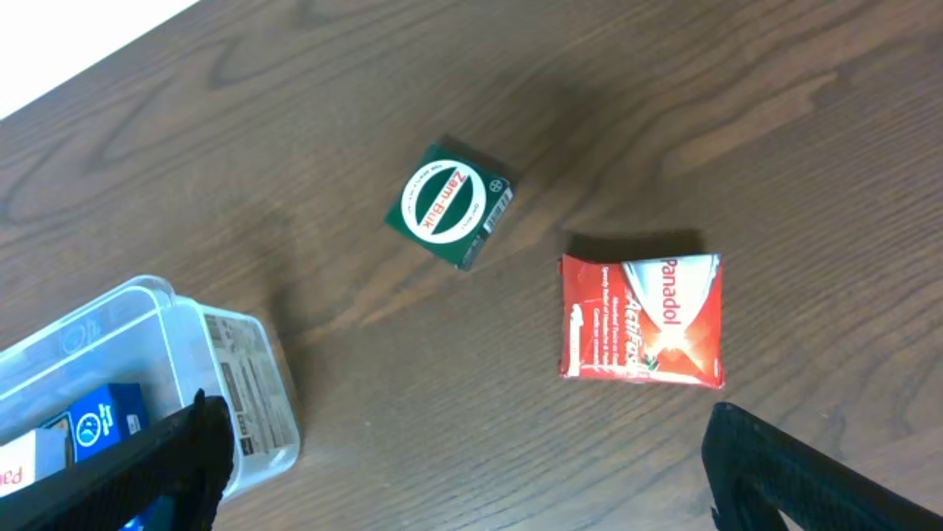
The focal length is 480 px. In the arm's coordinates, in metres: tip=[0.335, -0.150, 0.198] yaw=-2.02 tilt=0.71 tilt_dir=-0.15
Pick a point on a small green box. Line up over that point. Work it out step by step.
Small green box: pixel (447, 211)
Spot straight below the gripper: (550, 401)
Gap right in the picture ≈ -0.059 m
Gap up in the picture ≈ 0.116 m
Picture right, in the arm's axes = (cos(yaw), sin(yaw)) = (cos(-2.02), sin(-2.02)) = (-0.434, -0.901)
Picture up, in the arm's axes = (-sin(yaw), cos(yaw)) = (0.901, -0.434)
Move = gap right × picture right + gap up × picture up = -0.059 × (-0.434, -0.901) + 0.116 × (0.901, -0.434) = (0.130, 0.003) m
Target = tip + move = (0.335, -0.150) + (0.130, 0.003) = (0.465, -0.147) m
Length of the move = √(0.130² + 0.003²) = 0.130 m
Lined up to begin with (within 0.02 m)? 0.130 ≥ 0.02, so no
